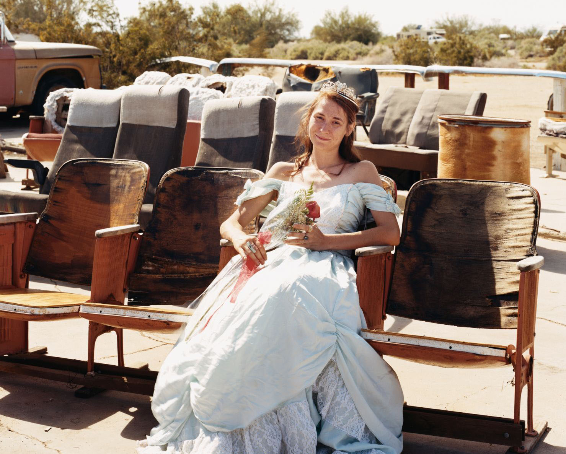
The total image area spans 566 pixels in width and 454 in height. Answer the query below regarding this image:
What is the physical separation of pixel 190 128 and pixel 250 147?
2.66 meters

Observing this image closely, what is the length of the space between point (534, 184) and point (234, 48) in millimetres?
21306

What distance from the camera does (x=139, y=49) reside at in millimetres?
18253

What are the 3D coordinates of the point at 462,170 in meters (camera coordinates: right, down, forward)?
(1.37, -0.43, 6.03)

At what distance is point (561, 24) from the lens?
3902 cm

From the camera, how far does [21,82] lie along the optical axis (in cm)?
1430

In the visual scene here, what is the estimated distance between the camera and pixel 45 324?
15.1 ft

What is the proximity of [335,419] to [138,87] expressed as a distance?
3.91 m

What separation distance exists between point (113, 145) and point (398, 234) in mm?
3335

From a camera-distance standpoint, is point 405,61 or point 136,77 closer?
point 136,77

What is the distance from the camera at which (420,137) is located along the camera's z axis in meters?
8.17

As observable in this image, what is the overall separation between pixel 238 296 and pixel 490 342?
1.85 metres

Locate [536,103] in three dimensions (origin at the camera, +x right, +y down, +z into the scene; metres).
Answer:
(6.10, -2.98, 19.02)

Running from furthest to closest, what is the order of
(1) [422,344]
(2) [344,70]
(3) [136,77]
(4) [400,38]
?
(4) [400,38] → (3) [136,77] → (2) [344,70] → (1) [422,344]

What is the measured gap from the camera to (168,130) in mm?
5933

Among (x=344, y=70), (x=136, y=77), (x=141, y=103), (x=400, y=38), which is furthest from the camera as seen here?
(x=400, y=38)

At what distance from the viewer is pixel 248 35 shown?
130 feet

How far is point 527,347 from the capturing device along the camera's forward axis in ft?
10.0

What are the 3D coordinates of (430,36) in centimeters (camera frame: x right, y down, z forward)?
(713, -922, 3813)

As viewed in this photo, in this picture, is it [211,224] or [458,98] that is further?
[458,98]

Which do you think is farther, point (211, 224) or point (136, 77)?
point (136, 77)

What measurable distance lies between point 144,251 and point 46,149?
514 cm

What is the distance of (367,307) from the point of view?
3.37m
